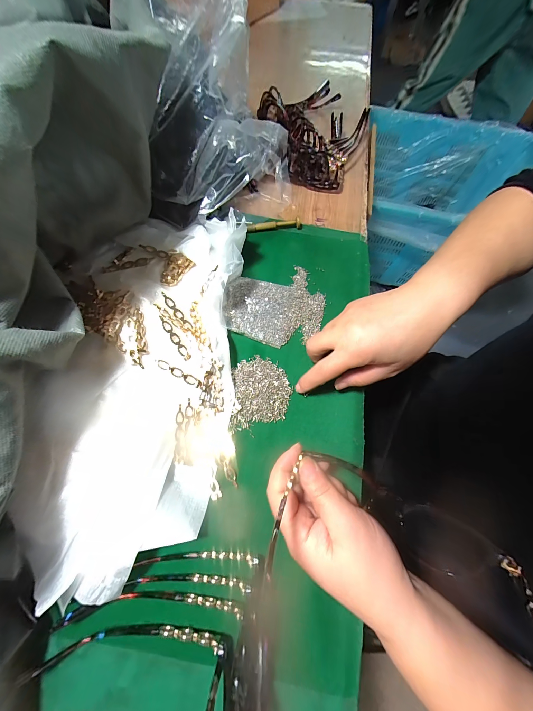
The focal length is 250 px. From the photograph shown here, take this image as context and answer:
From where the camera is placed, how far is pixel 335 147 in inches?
16.16

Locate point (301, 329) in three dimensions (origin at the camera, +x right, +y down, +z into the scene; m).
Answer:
(0.043, -0.032, 0.307)

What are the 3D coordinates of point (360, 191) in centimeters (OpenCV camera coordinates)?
(15.2, -26.6, 40.9)

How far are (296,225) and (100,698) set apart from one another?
50.7 cm

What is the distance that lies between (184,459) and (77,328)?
15.0 cm

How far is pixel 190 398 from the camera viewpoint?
26.6 cm

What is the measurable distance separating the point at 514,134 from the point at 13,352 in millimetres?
1370

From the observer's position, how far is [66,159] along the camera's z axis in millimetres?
221

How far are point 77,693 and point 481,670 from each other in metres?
0.28

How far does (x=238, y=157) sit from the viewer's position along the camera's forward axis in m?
0.26

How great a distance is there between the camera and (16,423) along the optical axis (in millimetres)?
168

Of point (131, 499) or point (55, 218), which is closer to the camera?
point (131, 499)

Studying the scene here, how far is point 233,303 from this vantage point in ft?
1.00

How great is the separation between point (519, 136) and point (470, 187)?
0.16 meters

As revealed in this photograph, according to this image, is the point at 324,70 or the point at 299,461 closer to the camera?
the point at 299,461

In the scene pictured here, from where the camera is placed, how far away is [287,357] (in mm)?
294

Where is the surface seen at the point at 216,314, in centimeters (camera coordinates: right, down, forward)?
(-5.7, -4.6, 28.8)

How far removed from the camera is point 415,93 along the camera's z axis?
40.07 inches

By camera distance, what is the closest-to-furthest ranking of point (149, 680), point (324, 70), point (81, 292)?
point (149, 680)
point (81, 292)
point (324, 70)

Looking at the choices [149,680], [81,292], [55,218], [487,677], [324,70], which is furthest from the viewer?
[324,70]

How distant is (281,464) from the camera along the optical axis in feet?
0.65

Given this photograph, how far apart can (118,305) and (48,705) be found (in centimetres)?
32.0

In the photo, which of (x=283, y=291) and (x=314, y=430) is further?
(x=283, y=291)
